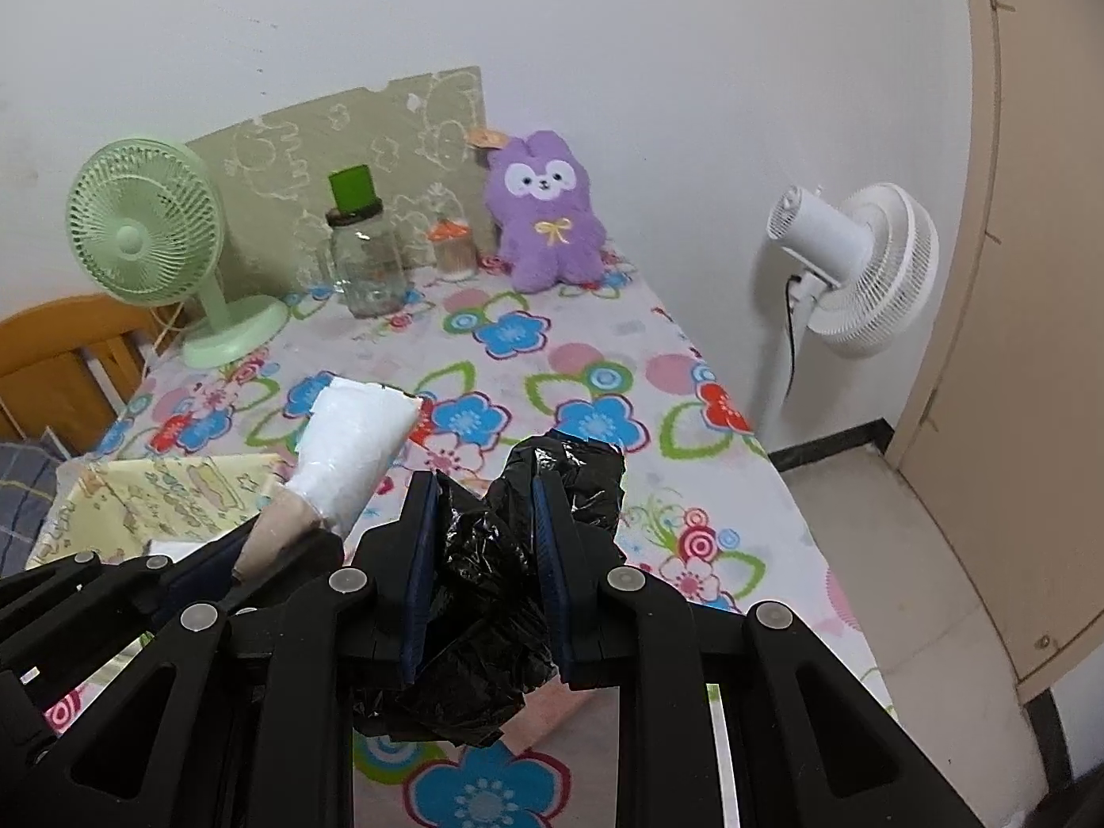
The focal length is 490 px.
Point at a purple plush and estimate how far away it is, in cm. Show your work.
Location: (538, 187)
Endpoints: (499, 224), (590, 200)
Apparent size = √((590 - 499)² + (224 - 200)²) = 94 px
Physical size ≈ 12.0 cm
Distance from the camera = focal length × physical size / apparent size = 490 × 12.0 / 94 = 62.6 cm
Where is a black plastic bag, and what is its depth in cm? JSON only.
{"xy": [486, 652], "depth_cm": 10.2}
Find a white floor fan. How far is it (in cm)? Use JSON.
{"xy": [869, 251], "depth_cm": 52.7}
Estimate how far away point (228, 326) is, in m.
0.62
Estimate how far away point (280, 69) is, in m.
0.54
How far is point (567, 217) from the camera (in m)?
0.57
